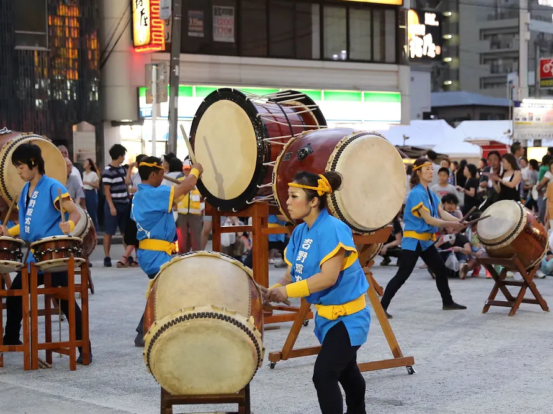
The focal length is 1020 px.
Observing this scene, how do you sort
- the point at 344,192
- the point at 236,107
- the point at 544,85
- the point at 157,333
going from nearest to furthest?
the point at 157,333
the point at 344,192
the point at 236,107
the point at 544,85

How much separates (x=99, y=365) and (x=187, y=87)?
1963cm

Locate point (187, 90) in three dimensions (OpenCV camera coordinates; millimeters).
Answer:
(-2338, -3057, 27120)

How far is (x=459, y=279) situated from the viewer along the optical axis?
13.8 m

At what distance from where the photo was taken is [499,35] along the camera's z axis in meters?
77.4

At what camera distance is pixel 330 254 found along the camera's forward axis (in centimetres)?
518

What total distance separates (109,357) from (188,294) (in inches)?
145

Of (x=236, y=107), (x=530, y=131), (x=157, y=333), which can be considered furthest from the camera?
(x=530, y=131)

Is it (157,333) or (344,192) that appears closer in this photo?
(157,333)

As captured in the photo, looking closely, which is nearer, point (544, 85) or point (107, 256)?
point (107, 256)

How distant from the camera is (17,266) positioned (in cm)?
777

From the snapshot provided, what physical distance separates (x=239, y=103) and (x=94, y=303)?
12.0ft

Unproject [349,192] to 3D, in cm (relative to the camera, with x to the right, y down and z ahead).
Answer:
(51, -10, 712)

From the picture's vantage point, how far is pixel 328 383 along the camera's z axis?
5146mm

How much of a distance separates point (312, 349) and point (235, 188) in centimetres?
208

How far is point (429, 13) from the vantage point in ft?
120

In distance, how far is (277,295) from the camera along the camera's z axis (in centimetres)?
503

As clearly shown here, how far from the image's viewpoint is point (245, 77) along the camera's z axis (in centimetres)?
2822

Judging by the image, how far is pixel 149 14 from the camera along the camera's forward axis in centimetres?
2477

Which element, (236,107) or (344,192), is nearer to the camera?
(344,192)

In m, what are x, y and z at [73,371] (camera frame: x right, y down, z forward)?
(-1.54, 1.26, 7.83)

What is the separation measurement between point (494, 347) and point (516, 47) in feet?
228

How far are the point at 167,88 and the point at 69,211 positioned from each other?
609 inches
